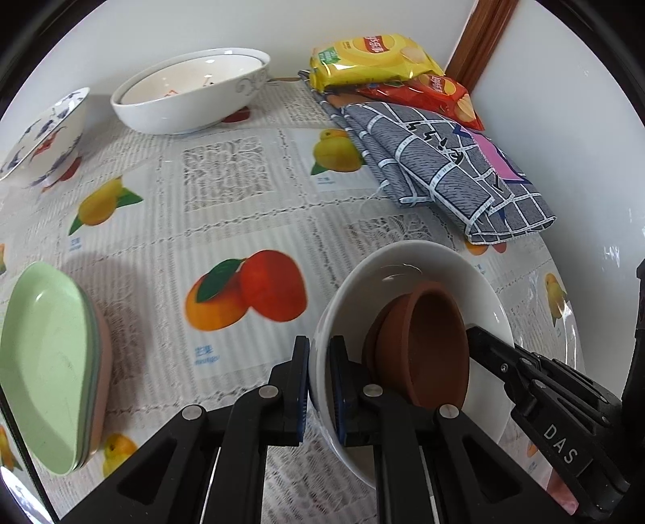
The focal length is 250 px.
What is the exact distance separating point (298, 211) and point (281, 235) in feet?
0.087

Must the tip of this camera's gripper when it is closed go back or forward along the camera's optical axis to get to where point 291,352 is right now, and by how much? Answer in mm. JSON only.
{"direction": "forward", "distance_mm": 21}

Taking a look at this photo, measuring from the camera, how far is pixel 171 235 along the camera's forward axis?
0.166m

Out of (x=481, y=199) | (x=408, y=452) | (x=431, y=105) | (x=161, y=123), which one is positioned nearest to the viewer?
(x=408, y=452)

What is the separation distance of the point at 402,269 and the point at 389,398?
0.070 meters

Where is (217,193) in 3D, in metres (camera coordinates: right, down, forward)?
(-0.085, -0.073, 0.187)

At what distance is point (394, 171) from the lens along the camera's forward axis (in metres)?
0.198

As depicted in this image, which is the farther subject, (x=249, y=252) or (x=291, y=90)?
(x=291, y=90)

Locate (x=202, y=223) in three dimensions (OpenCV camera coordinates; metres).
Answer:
(-0.090, -0.044, 0.174)

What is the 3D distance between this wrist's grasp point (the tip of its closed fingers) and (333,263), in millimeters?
69

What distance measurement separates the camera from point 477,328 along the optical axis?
4.98 inches

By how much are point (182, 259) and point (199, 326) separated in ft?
0.172

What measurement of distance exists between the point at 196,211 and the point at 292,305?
0.110 metres

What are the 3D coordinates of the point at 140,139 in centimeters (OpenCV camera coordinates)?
(-21.6, -17.1, 20.6)

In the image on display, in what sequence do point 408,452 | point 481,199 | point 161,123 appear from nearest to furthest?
1. point 408,452
2. point 481,199
3. point 161,123

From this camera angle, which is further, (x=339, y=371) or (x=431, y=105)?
(x=431, y=105)

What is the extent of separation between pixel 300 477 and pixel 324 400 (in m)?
0.094

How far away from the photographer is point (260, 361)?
14.5 centimetres

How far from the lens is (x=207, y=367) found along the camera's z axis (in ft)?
0.450

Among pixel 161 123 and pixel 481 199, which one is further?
pixel 161 123

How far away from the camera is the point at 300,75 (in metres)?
0.309

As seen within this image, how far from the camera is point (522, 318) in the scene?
0.195 meters

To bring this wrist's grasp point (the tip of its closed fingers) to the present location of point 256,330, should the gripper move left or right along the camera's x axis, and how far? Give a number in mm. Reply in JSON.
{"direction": "left", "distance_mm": 39}

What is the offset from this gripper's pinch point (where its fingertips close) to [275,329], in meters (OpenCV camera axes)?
(-0.027, -0.003, 0.024)

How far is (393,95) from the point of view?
275 millimetres

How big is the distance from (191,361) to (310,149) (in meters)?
0.215

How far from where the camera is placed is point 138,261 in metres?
0.153
